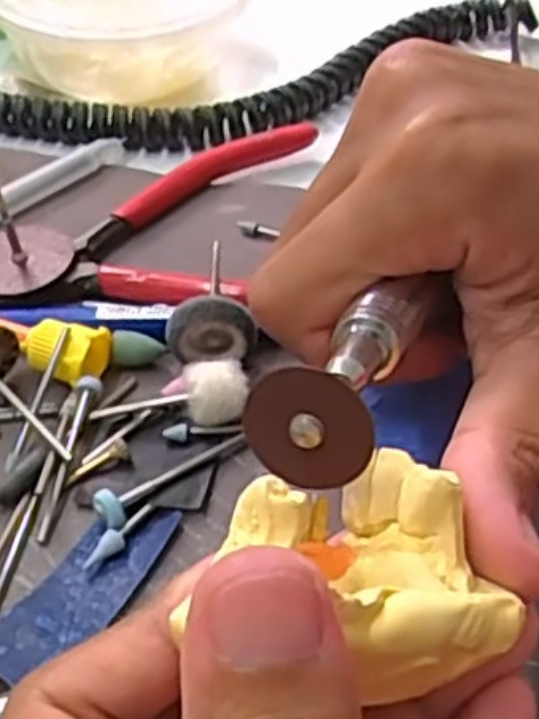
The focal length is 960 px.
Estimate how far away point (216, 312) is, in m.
0.26
